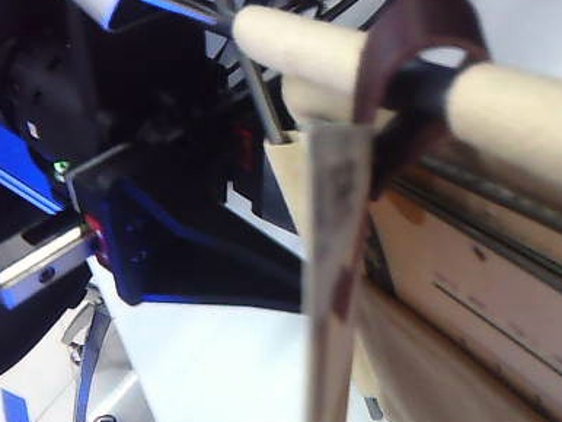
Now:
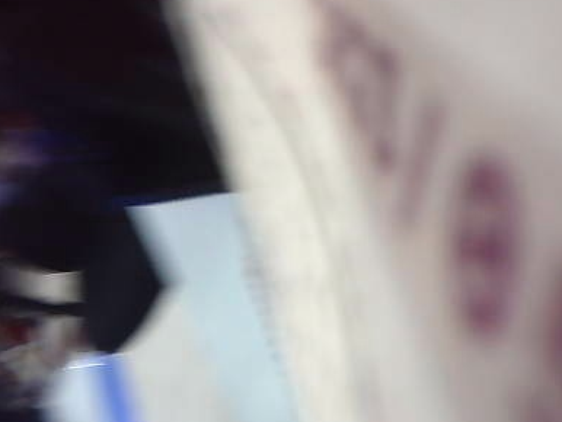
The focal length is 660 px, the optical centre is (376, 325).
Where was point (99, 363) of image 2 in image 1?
[4, 401]
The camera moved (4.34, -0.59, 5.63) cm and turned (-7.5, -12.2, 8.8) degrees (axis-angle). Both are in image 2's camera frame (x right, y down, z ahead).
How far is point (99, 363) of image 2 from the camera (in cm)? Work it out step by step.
In image 1: (4, 401)
Lens distortion: small
Without the rotation = (4, 401) rotated by (7.5, 12.2, -8.8) degrees = (182, 352)
Parallax in x = 182 - 99 = 83 px
Pixels from centre = 182 - 376 = -194 px
Depth = (focal length × move right - pixels from centre × move ahead) / parallax = (660 × 4.34 - (-194) × 5.63) / 83 = (2864.4 - (-1092.22)) / 83 = 3956.62 / 83 = 47.7 cm
